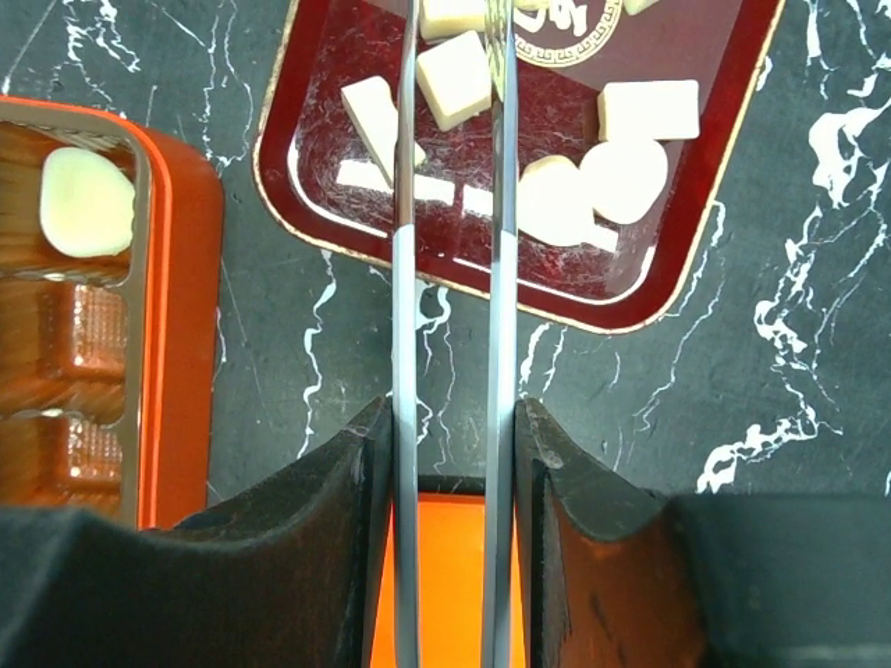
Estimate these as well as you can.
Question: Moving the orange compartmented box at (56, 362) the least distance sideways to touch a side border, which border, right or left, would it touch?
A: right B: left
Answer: B: left

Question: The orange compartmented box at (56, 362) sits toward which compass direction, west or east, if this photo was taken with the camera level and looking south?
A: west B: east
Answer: B: east

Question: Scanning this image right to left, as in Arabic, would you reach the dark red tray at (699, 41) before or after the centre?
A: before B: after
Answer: A: before

